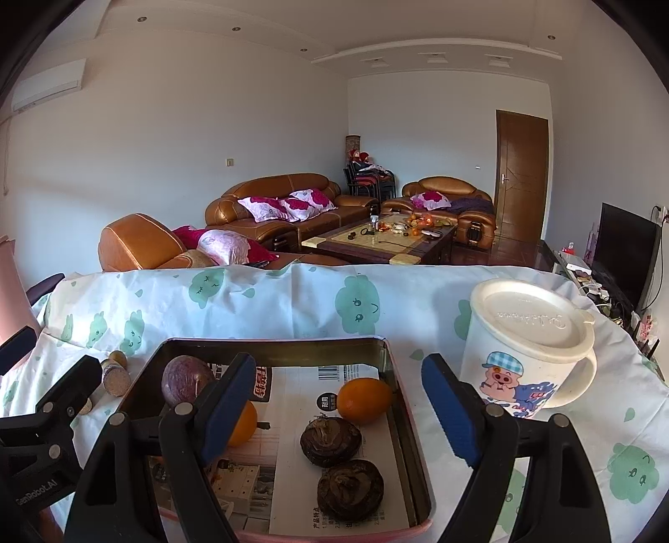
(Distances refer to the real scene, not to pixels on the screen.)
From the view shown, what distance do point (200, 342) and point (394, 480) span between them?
0.613 ft

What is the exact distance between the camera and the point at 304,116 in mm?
3136

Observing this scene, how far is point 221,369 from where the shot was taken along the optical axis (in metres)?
0.21

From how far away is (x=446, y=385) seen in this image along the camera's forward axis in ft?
0.27

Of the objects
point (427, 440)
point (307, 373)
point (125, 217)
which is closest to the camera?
point (427, 440)

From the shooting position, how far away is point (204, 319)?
0.26 metres

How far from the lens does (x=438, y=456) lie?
0.14 metres

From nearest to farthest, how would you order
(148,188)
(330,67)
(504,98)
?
(148,188), (504,98), (330,67)

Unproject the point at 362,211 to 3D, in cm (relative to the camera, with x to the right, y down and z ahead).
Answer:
(32.2, -98.1, 317.6)

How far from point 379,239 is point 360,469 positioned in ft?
5.44

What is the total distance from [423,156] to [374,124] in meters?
1.04

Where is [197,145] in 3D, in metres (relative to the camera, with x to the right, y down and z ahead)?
(-1.439, -1.456, 2.051)

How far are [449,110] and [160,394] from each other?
454.8cm

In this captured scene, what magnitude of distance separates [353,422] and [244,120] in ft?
10.62

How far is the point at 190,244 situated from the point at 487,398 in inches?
58.71

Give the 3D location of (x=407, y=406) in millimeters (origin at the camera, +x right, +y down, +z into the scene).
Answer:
(41, 70, 135)

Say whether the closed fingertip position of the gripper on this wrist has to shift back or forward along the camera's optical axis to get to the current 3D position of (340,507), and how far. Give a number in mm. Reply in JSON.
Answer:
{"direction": "back", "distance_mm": 29}

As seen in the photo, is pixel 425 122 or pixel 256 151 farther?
pixel 425 122

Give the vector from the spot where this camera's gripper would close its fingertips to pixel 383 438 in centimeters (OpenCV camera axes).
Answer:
(3.2, 7.2, 3.0)

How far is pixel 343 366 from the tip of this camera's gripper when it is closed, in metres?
0.10

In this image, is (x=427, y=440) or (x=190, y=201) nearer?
(x=427, y=440)

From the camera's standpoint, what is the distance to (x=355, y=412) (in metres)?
0.16

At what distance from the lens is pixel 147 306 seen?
10.34 inches

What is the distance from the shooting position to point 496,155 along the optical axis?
3.03 m

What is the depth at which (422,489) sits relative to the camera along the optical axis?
0.311ft

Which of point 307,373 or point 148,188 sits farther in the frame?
point 148,188

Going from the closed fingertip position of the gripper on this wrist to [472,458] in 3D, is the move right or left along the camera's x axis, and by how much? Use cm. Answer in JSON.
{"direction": "right", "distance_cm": 3.9}
